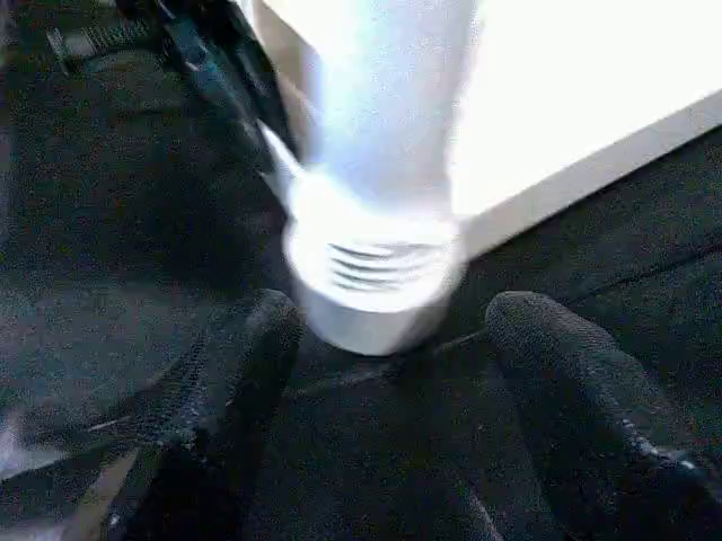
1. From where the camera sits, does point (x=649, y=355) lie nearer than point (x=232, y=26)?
Yes.
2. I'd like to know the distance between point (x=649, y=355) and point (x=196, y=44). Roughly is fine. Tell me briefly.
approx 0.22 metres
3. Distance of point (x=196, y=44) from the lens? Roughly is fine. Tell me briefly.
Looks like 0.18 metres.
